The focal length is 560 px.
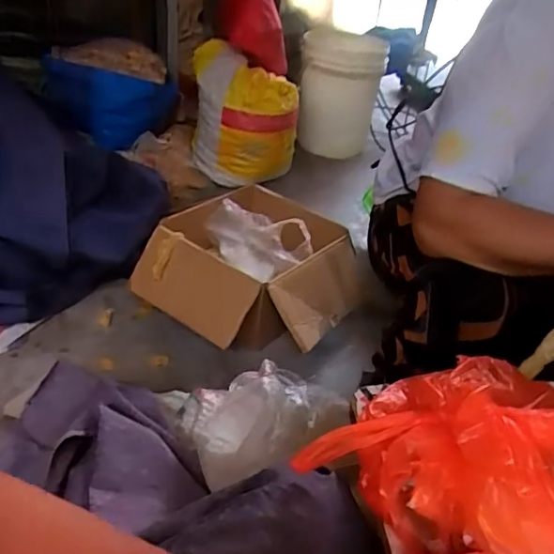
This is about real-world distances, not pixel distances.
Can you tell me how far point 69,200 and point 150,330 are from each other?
37.6cm

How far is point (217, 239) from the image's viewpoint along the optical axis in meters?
1.278

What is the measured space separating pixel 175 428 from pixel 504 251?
54.0cm

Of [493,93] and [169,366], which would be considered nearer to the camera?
[493,93]

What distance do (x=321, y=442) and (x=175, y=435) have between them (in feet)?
1.624

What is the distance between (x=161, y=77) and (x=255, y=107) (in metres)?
0.417

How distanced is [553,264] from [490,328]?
0.098m

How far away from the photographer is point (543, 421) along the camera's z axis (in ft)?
1.126

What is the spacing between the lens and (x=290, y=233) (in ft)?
3.970

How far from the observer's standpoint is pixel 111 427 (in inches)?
31.89

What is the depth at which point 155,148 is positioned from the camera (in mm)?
1762

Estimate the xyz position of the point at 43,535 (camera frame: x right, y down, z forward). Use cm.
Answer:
(-10.3, 11.4, 24.6)

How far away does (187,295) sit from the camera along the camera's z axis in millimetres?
1152

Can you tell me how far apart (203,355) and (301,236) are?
32.8 cm

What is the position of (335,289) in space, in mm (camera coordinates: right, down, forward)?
(125, 27, 1184)

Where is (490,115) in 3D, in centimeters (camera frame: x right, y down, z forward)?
(23.2, -17.6, 60.5)

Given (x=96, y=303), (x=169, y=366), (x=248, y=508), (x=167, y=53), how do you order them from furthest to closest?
(x=167, y=53)
(x=96, y=303)
(x=169, y=366)
(x=248, y=508)

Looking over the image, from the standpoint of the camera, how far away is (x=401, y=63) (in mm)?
1972

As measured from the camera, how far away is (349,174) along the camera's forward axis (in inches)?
68.83

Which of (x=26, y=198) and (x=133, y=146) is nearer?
(x=26, y=198)

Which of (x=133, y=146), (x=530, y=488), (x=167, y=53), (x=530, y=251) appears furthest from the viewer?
(x=167, y=53)

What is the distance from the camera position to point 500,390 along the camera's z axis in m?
0.371
